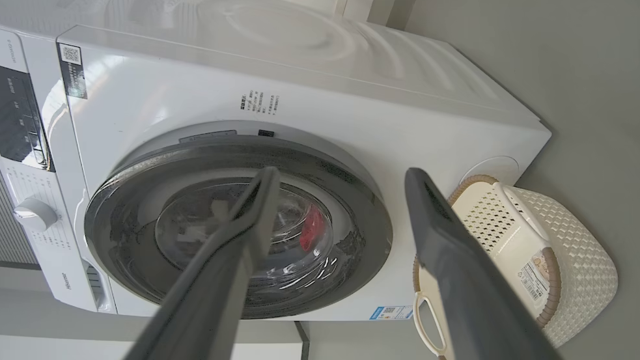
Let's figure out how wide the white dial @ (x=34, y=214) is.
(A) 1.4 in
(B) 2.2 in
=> B
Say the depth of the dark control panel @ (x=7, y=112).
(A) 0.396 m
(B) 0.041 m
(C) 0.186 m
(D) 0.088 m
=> A
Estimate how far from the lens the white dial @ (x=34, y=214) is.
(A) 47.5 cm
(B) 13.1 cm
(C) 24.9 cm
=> A
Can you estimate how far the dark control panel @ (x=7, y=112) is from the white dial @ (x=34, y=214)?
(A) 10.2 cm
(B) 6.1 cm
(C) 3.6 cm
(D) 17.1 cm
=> D
